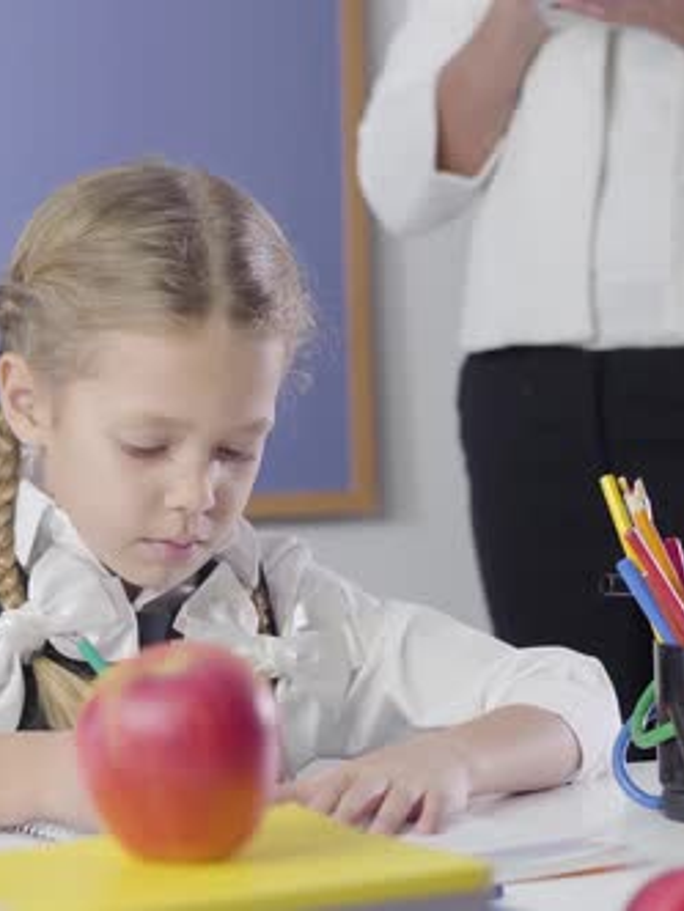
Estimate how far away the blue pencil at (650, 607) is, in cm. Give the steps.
Edges: (619, 560), (673, 645)
Physical size parallel to the image plane ≈ 5.5 cm
Size in the image = √((673 - 619)² + (645 - 560)²) = 101 px
Focal length ≈ 3480 px
Distance = focal length × physical size / size in the image = 3480 × 5.5 / 101 = 189.5 cm
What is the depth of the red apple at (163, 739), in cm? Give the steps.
Edges: (174, 641), (174, 864)
Physical size parallel to the image plane ≈ 9.1 cm
Size in the image = 864 - 641 = 223 px
Distance = focal length × physical size / size in the image = 3480 × 9.1 / 223 = 142.0 cm
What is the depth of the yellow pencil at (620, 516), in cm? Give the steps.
Edges: (607, 474), (640, 570)
Physical size parallel to the image plane ≈ 5.5 cm
Size in the image = √((640 - 607)² + (570 - 474)²) = 102 px
Distance = focal length × physical size / size in the image = 3480 × 5.5 / 102 = 187.6 cm
